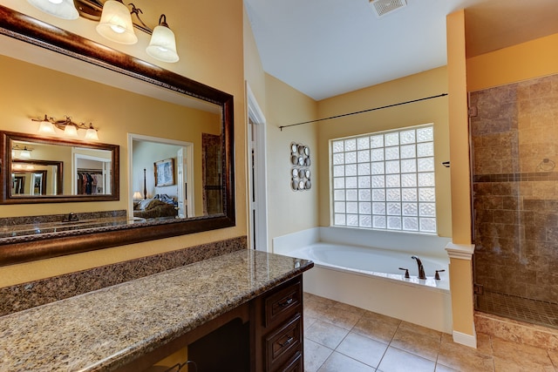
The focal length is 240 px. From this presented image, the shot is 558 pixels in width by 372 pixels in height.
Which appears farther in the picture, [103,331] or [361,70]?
[361,70]

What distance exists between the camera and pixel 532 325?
189 centimetres

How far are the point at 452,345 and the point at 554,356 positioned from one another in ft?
2.10

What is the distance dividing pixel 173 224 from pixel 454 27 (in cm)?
264

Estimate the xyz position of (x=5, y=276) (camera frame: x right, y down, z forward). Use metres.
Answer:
(-0.89, 0.30, 0.78)

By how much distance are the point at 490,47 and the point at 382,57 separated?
1.02 m

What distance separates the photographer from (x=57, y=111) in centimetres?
93

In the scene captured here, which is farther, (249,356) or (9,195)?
(249,356)

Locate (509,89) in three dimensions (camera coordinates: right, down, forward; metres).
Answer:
(2.34, -0.98, 2.43)

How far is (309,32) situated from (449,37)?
1.19 meters

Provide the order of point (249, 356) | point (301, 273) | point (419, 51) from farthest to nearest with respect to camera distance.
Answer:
point (419, 51)
point (301, 273)
point (249, 356)

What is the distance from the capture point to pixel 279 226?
10.3ft

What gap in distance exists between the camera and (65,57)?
94 cm

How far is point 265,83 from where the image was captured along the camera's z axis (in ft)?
9.88

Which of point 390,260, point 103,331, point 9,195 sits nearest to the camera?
point 103,331

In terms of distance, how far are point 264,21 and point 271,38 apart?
25 cm

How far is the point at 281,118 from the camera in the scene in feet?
10.7

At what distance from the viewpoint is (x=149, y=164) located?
1216 millimetres

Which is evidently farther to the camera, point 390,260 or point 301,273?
point 390,260

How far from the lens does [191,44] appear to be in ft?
4.46

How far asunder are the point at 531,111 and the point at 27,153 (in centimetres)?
375

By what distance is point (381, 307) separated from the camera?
2336 mm

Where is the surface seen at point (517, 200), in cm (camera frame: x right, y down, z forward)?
(240, 15, 241)
